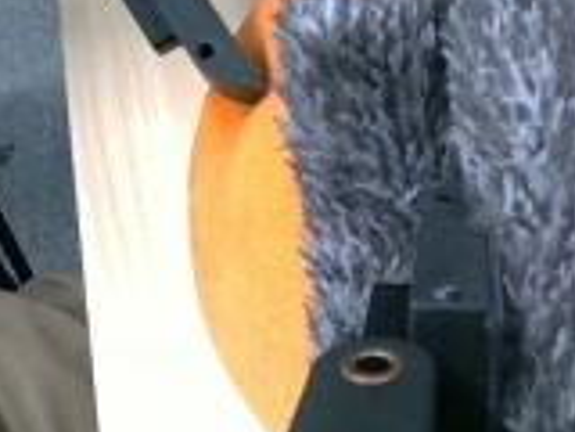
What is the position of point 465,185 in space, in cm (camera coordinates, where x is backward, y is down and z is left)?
(-8.5, -0.3, -2.0)

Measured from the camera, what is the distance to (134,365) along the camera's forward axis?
9.26 inches

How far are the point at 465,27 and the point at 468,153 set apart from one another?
0.01 m

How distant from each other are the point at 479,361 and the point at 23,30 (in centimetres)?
165.1

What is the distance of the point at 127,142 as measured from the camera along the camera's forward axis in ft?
0.96

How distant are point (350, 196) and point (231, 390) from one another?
0.14 m

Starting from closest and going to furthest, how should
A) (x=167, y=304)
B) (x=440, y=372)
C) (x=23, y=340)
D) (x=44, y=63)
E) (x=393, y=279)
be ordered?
(x=440, y=372) → (x=393, y=279) → (x=167, y=304) → (x=23, y=340) → (x=44, y=63)

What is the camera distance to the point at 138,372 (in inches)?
9.17

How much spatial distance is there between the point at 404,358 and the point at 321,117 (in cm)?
3.4

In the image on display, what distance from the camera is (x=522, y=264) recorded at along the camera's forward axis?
0.251 feet

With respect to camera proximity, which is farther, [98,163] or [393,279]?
[98,163]

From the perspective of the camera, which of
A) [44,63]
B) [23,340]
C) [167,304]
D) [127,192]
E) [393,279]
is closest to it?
[393,279]

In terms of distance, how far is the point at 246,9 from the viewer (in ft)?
1.03

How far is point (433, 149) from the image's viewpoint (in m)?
0.09

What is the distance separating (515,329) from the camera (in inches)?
3.01

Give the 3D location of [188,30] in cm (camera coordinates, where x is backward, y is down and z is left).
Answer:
(-15.2, -3.5, 1.8)

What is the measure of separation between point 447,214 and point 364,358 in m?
0.02

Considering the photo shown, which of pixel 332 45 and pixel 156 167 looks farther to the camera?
pixel 156 167

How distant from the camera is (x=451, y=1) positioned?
0.09m

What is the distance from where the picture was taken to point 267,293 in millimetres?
152

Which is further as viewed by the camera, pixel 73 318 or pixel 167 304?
pixel 73 318

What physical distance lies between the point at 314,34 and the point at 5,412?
296 mm

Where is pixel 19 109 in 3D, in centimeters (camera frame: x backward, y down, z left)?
(-145.3, -18.3, 44.2)
